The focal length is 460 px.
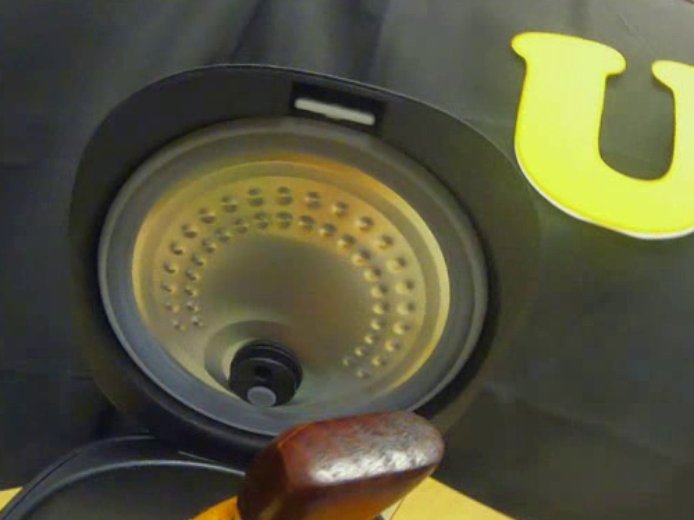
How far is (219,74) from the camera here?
16.1cm

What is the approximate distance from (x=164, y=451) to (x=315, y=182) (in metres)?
0.203

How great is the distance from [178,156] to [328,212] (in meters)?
0.074

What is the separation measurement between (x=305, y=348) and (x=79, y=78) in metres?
0.806

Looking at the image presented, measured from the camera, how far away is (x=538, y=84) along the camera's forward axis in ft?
1.882

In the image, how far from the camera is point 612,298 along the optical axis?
0.514 m

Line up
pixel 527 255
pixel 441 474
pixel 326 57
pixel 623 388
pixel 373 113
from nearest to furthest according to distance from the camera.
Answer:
pixel 373 113
pixel 527 255
pixel 623 388
pixel 441 474
pixel 326 57

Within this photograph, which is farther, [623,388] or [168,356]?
[623,388]

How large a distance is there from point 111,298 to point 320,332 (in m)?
0.116

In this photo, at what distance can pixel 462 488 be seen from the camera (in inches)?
22.72

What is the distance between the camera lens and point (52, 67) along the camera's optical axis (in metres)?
0.638

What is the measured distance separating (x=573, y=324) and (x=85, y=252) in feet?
1.852

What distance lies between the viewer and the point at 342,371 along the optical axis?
0.247m

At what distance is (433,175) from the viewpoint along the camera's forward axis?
18.6 centimetres

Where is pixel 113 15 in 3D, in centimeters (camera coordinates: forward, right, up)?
(68.7, -43.7, 59.0)

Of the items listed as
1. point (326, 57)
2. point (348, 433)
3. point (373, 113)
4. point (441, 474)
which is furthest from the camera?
point (326, 57)

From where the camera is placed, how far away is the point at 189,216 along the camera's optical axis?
0.678ft

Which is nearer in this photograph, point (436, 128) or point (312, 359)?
point (436, 128)

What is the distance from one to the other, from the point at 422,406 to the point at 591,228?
1.444ft

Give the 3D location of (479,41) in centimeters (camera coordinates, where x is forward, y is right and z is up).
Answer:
(61.5, 22.5, 40.2)

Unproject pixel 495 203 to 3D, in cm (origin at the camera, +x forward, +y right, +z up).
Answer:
(18.5, 6.5, 2.9)

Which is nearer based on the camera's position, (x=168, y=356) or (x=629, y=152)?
(x=168, y=356)

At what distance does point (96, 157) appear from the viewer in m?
0.181
